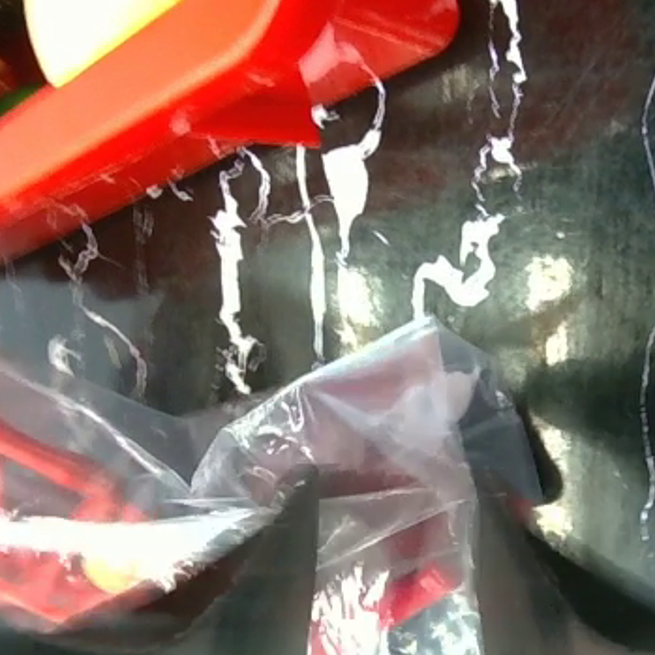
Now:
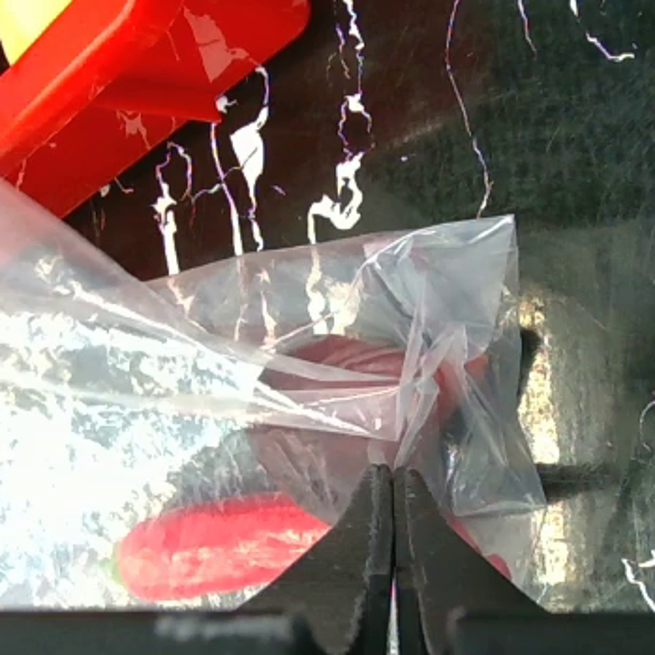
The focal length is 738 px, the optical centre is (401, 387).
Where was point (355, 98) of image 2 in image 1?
[503, 144]
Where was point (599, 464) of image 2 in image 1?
out of view
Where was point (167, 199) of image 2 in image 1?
[233, 218]
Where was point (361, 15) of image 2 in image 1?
[527, 38]
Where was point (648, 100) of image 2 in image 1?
out of view
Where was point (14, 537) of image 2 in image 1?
out of view
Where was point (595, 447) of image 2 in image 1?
out of view
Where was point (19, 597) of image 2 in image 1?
out of view
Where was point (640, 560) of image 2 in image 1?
out of view
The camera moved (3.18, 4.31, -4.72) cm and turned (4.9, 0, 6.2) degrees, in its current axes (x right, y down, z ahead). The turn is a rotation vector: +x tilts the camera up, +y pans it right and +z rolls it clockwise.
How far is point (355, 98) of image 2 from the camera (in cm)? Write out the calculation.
Same point in image 1: (503, 144)
Lens distortion: small
With the camera's turn undone = (503, 144) rotated by (-4.9, 0, -6.2) degrees = (478, 203)
Parallax in x = 478 - 355 = 123 px
Pixels from centre = 478 - 401 = 77 px
Depth = (focal length * move right - pixels from centre * move ahead) / parallax = (738 * 3.18 - 77 * (-4.72)) / 123 = (2346.84 - (-363.44)) / 123 = 2710.28 / 123 = 22.0 cm
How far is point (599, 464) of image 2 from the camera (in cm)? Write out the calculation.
Same point in image 1: out of view, so can't triangulate
Depth by eye ≈ 19.9 cm
